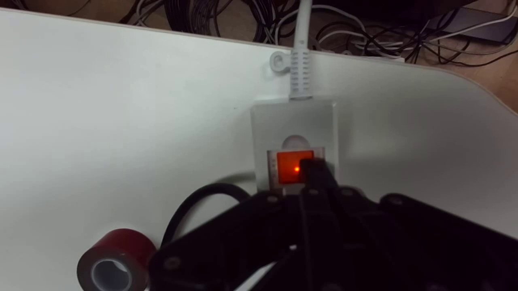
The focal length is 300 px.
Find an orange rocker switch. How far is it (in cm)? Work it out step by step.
Position in the image: (288, 158)
Opposite edges: (295, 151), (296, 183)
Size in the image = sqrt((296 - 295)^2 + (183 - 151)^2) = 32 px
Real size: about 2.0 cm
Depth = focal length * real size / size in the image = 300 * 2.0 / 32 = 18.8 cm
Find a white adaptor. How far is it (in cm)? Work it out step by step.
Position in the image: (294, 125)
Opposite edges: (254, 148), (337, 142)
Size in the image = sqrt((337 - 254)^2 + (148 - 142)^2) = 83 px
Real size: about 5.2 cm
Depth = focal length * real size / size in the image = 300 * 5.2 / 83 = 18.8 cm
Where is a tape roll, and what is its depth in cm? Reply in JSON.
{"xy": [112, 265], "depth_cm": 21.2}
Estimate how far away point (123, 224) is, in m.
0.23
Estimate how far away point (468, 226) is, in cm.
10.5
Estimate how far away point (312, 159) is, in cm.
16.4
